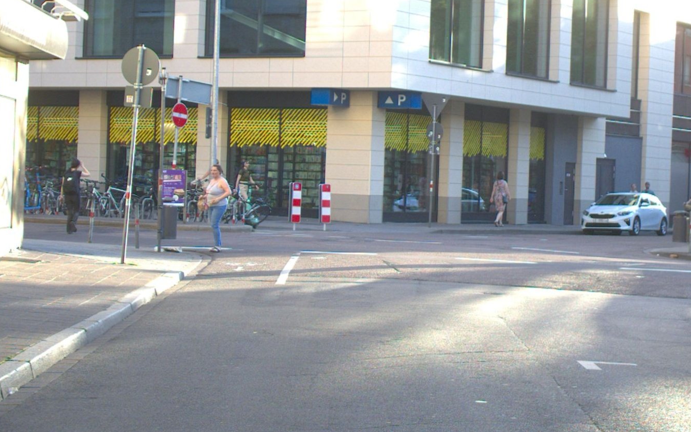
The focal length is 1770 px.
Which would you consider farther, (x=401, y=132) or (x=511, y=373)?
(x=401, y=132)

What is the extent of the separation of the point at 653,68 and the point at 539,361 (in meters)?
55.4

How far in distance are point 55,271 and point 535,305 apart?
641cm

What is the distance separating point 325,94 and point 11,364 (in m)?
38.0

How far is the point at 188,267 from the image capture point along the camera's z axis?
26810mm

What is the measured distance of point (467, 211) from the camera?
55.1 metres

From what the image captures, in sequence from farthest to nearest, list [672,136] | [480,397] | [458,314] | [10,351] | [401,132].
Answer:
[672,136], [401,132], [458,314], [10,351], [480,397]

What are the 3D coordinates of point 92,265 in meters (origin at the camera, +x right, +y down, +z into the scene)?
(-3.52, 0.69, 24.61)

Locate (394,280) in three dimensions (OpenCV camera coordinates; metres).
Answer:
(0.68, 0.90, 24.95)

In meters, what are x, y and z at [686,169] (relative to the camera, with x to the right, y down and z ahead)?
(13.54, -1.82, 70.52)

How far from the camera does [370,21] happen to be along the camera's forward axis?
1951 inches

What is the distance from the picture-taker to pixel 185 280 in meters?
23.6

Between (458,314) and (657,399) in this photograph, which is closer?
(657,399)

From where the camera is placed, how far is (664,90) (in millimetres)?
68335

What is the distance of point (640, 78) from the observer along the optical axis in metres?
63.0

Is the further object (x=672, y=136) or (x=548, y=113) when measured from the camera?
(x=672, y=136)

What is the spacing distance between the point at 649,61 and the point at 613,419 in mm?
53490

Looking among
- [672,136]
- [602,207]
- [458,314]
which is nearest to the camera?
[458,314]

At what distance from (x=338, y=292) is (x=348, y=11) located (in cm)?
2879

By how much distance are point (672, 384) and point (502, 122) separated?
44.7 m

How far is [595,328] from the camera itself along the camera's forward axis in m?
18.1

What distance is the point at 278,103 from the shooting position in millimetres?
53167

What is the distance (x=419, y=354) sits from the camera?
1461 centimetres
